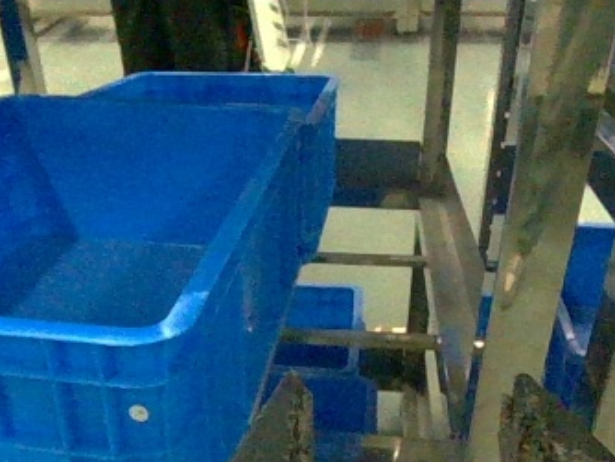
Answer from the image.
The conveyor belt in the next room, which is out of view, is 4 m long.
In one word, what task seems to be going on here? Handling
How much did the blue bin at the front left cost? Can't tell from the photo
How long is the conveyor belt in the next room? 4 m
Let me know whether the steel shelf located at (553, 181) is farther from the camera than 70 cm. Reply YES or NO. NO.
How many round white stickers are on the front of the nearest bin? There is one round white sticker.
